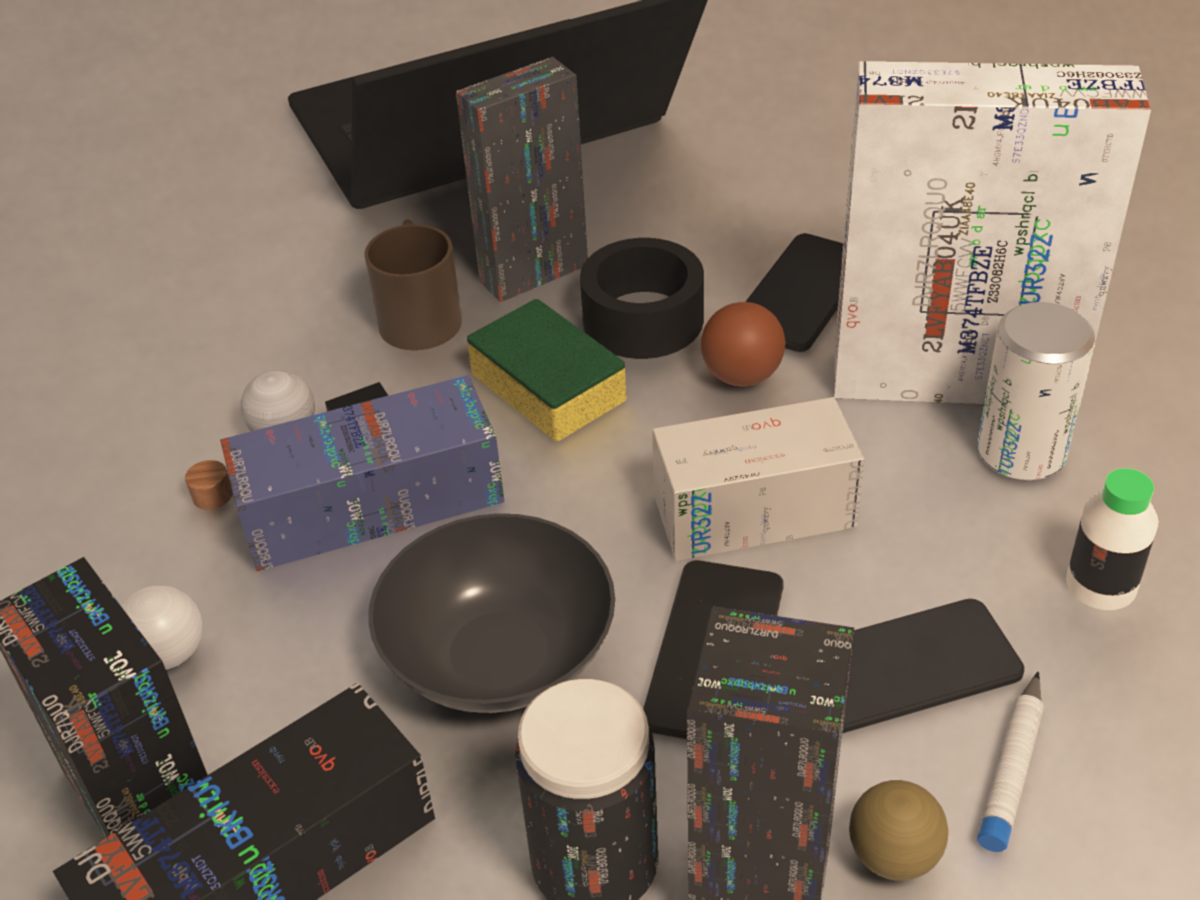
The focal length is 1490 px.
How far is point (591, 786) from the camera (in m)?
0.78
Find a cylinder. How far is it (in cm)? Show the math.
Position in the image: (209, 484)
Edge pixels: (201, 461), (216, 507)
Size in pixels = √((216 - 201)² + (507 - 461)²) = 48 px
Real size ≈ 3.7 cm
Distance = focal length · real size / size in pixels = 1490 · 3.7 / 48 = 114.9 cm
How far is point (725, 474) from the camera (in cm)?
102.7
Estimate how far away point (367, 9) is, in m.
1.69
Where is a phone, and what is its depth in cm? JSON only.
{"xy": [926, 662], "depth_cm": 98.1}
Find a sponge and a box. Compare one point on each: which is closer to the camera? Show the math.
Sponge: pixel (547, 369), depth ≈ 116.1 cm
Box: pixel (764, 755), depth ≈ 73.3 cm
Comparison: 73.3 < 116.1
Answer: box
